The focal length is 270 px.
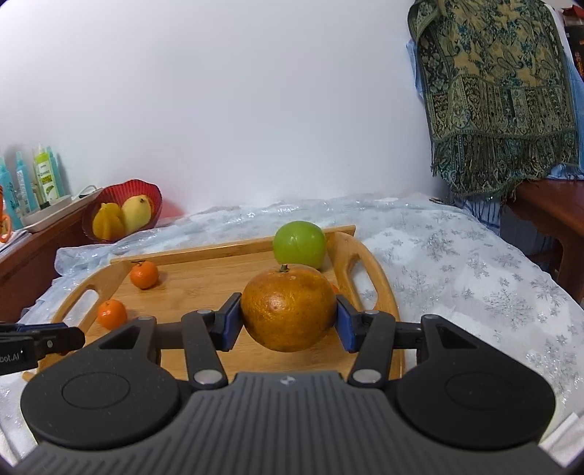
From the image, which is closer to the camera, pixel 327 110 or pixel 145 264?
pixel 145 264

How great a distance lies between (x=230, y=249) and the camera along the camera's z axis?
1.205 feet

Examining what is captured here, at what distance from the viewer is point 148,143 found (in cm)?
65.0

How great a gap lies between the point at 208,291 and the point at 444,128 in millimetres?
609

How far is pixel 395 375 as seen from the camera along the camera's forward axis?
0.457 feet

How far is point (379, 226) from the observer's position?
42.4cm

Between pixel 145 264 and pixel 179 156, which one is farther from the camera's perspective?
pixel 179 156

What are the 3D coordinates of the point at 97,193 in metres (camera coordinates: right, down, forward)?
(-0.545, -0.113, 0.627)

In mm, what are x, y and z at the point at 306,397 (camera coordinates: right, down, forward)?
(4, 35, 51)

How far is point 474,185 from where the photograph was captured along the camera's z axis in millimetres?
514

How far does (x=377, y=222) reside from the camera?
437 mm

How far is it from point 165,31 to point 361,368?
32.02 inches

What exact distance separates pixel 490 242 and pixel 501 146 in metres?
0.353

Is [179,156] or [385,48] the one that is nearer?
[385,48]

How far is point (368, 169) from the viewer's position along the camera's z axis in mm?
671

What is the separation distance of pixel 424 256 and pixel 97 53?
96.3 cm

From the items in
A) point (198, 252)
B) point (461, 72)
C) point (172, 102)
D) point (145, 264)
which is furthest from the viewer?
point (172, 102)

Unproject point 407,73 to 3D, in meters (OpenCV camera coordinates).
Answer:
(0.301, -0.409, 0.562)

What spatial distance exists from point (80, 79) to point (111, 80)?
0.142m

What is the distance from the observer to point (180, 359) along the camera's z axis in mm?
203

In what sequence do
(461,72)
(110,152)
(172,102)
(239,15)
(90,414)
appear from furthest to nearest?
(110,152), (172,102), (239,15), (461,72), (90,414)

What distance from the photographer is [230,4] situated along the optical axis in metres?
0.497

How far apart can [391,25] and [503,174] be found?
1.531ft
